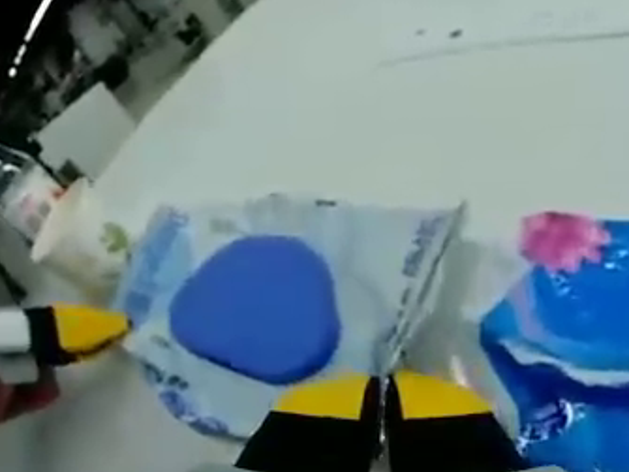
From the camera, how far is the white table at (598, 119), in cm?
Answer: 15
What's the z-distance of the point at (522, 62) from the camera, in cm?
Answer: 21
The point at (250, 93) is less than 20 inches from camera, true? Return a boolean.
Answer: True
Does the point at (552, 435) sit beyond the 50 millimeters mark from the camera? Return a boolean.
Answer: True
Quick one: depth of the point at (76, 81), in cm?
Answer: 405
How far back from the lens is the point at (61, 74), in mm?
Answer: 3913
